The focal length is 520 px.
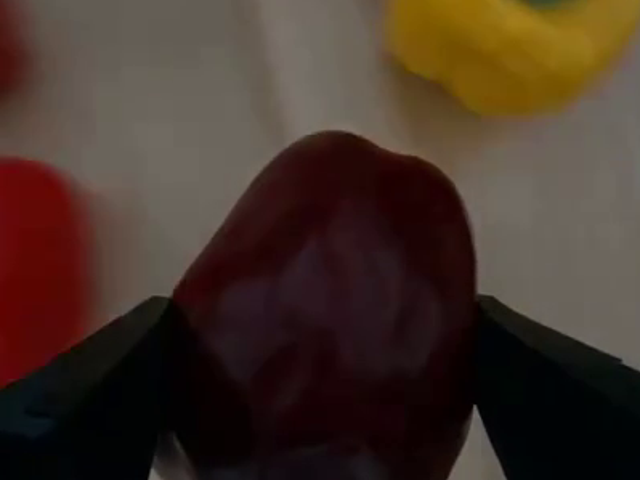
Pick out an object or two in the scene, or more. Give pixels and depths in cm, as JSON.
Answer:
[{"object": "dark red apple", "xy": [323, 328], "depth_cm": 8.4}]

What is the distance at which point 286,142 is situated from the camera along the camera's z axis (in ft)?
0.695

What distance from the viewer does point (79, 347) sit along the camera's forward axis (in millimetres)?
78

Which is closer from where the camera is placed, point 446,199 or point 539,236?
point 446,199

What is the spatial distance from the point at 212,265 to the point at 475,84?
121 mm

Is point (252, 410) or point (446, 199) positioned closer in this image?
point (252, 410)

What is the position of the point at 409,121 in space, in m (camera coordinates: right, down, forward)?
(0.036, -0.049, 0.216)

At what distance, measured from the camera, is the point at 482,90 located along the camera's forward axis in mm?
176

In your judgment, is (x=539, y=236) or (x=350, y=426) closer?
(x=350, y=426)

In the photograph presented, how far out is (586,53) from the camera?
151 millimetres

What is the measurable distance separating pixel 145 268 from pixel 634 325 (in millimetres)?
198

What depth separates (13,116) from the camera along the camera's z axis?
205 mm

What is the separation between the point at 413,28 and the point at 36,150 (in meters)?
0.155

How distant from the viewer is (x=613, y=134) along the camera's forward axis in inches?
8.71

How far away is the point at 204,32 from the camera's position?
0.697ft

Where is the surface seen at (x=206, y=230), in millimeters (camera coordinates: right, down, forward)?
(-46, -4, 208)

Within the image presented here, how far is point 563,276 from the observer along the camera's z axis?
21.7cm

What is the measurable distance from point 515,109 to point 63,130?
0.569 ft
